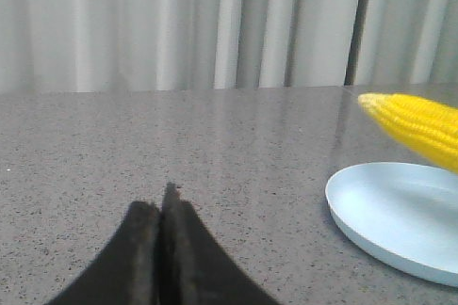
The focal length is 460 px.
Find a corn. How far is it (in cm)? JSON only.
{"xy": [429, 126], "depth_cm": 38.9}
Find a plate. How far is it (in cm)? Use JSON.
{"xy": [400, 210], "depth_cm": 44.2}
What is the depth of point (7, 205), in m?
0.446
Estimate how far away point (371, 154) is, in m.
0.564
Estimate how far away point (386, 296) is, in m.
0.337
